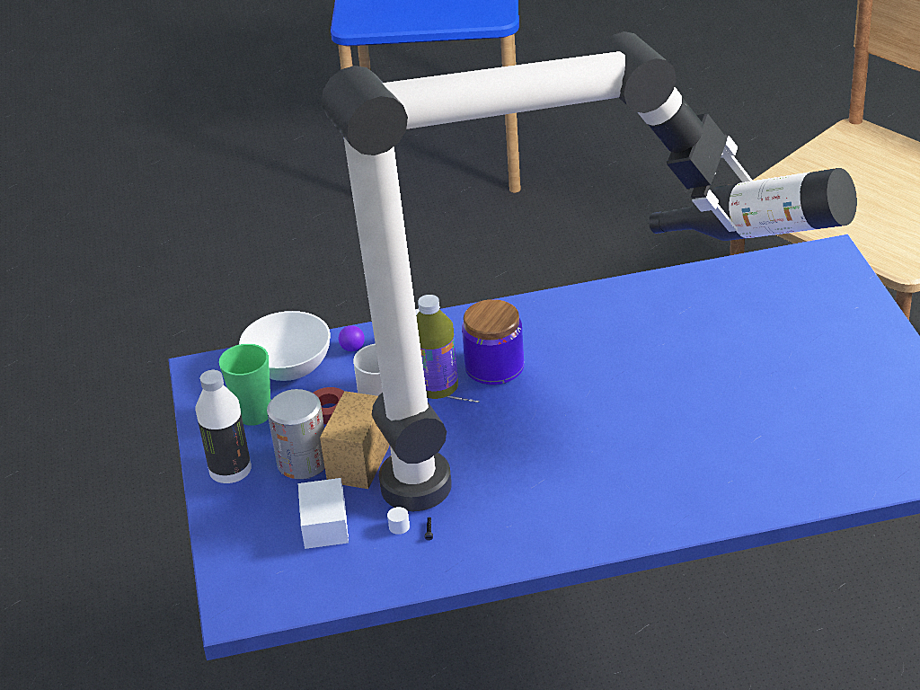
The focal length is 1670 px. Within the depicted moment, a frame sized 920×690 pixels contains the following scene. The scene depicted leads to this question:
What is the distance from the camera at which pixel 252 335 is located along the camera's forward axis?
2.542 m

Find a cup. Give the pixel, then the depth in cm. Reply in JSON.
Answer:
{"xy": [248, 380], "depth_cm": 237.6}

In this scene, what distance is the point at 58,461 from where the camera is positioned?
3.479 meters

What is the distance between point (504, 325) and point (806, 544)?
3.349 feet

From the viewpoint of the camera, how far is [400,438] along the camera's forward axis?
86.24 inches

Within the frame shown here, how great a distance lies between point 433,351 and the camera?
2.404 meters

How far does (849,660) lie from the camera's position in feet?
9.608

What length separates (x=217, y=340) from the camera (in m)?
3.761

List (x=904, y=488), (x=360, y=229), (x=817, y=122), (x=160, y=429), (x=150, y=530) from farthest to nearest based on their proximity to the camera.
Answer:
(x=817, y=122), (x=160, y=429), (x=150, y=530), (x=904, y=488), (x=360, y=229)

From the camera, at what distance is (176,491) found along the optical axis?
3.382 m

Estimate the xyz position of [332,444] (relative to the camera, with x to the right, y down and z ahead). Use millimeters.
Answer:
(-173, 135, 2282)

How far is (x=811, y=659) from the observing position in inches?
115.64

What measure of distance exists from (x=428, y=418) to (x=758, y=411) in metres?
0.509

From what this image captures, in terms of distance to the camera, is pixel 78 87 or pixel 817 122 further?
pixel 78 87

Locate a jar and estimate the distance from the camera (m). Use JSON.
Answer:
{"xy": [492, 341], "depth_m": 2.421}

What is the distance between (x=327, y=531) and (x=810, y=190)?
77.6 cm

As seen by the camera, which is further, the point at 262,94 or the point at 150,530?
the point at 262,94

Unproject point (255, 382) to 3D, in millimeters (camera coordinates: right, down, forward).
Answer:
(-291, 53, 2384)

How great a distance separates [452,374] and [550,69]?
0.575m
